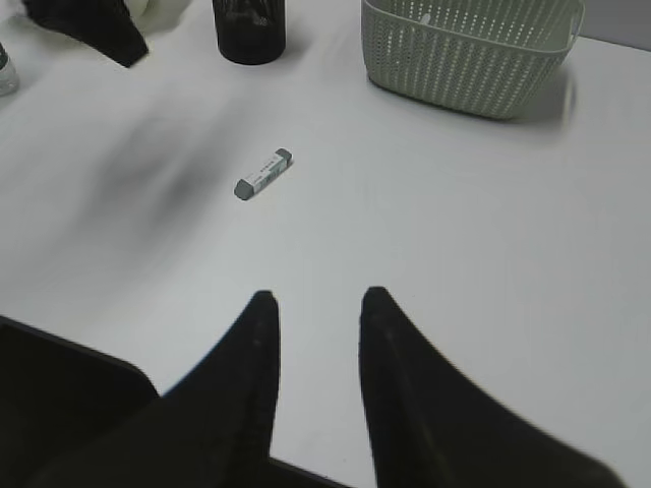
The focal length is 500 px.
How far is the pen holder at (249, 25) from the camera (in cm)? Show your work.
Actual span ≈ 7.3 cm
Opposite edges: (217, 32), (285, 32)
Apparent span = 285 − 217 = 68 px
Distance = focal length × actual span ÷ apparent span = 500 × 7.3 ÷ 68 = 53.7 cm
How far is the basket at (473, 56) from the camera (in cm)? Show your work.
Actual span ≈ 19.0 cm
Opposite edges: (364, 59), (564, 59)
Apparent span = 564 − 364 = 200 px
Distance = focal length × actual span ÷ apparent span = 500 × 19.0 ÷ 200 = 47.5 cm
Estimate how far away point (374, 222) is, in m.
0.42
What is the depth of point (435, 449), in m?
0.06
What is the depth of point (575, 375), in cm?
35.5
